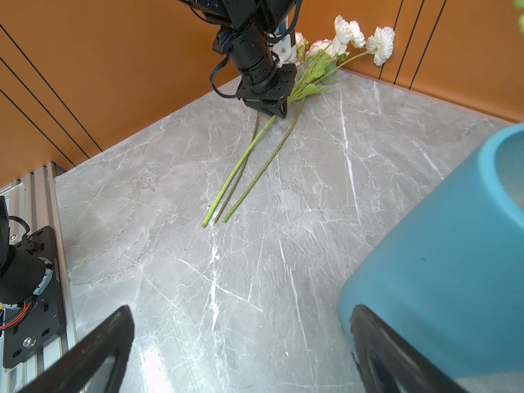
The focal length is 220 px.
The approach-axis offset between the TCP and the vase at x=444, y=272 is 0.4 inches.
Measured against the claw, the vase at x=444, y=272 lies right.
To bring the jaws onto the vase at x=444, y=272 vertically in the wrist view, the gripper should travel 0.4 inches up.
